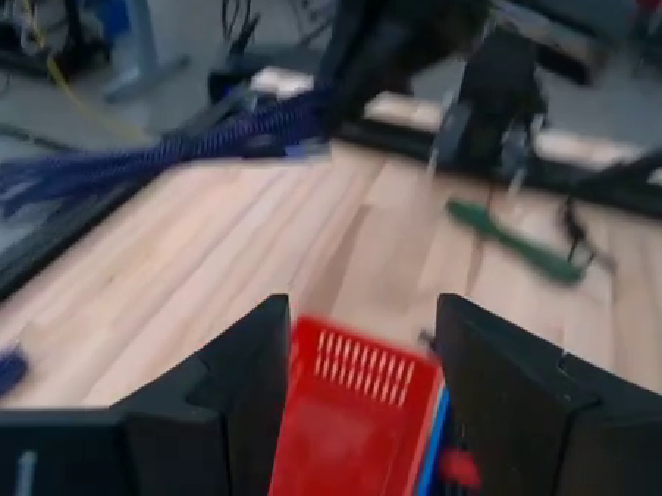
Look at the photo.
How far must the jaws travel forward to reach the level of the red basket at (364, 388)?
0.215 meters
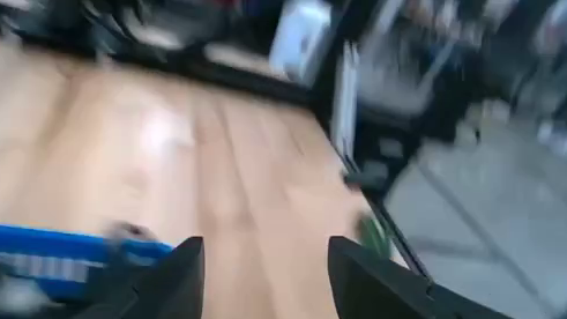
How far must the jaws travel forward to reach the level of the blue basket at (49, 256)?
0.058 meters
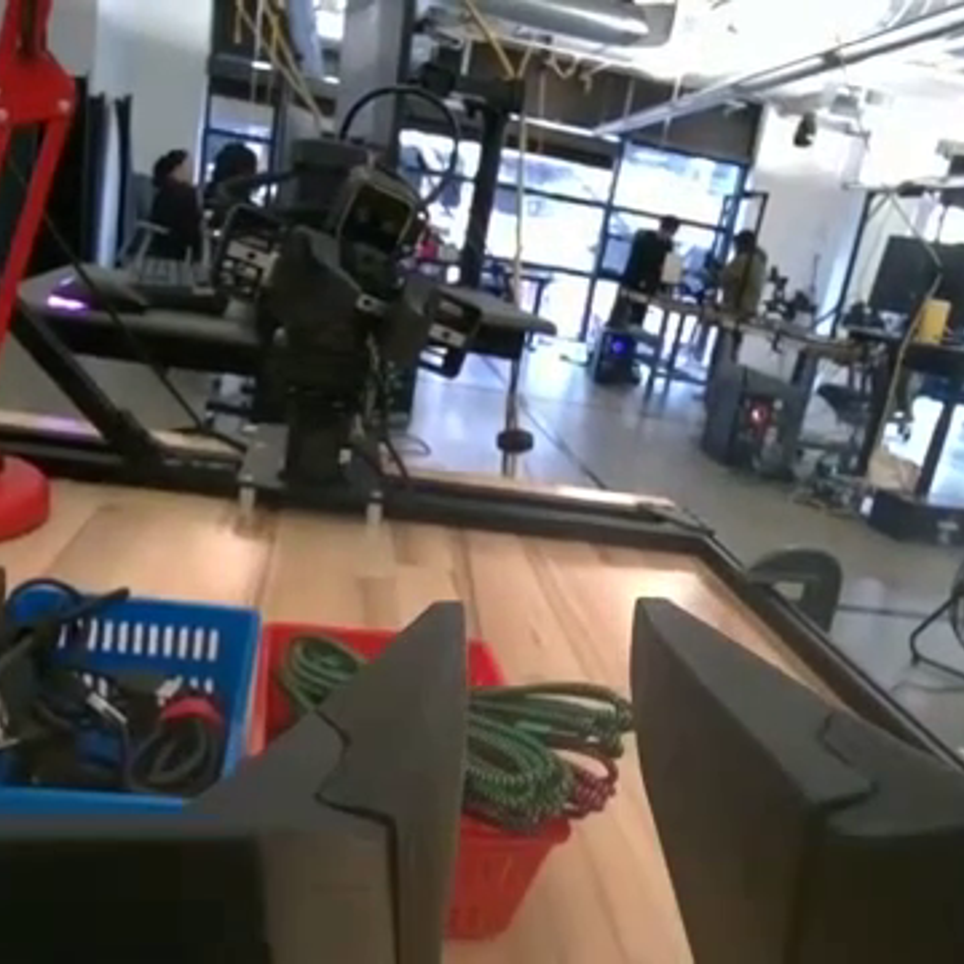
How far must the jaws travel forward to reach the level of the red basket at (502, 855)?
0.141 meters
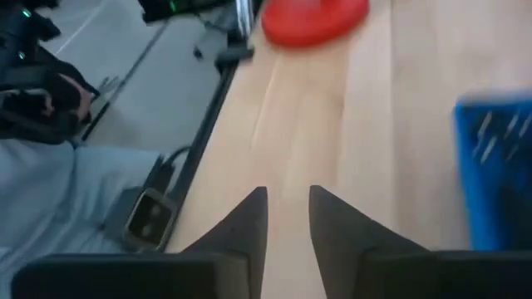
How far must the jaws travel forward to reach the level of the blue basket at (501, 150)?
0.061 meters
